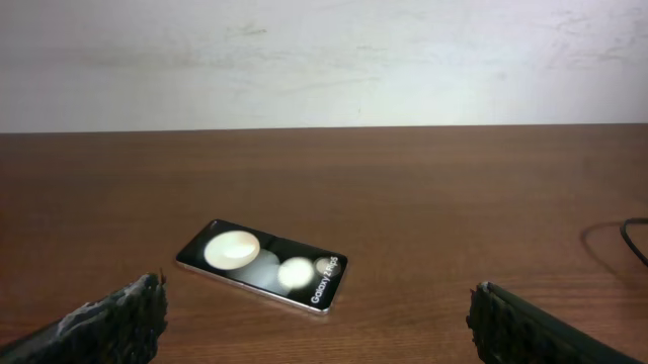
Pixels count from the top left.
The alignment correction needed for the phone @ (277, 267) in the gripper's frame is 4.5 centimetres left and 14.3 centimetres down.
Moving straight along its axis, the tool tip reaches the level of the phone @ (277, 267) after 18.1 centimetres.
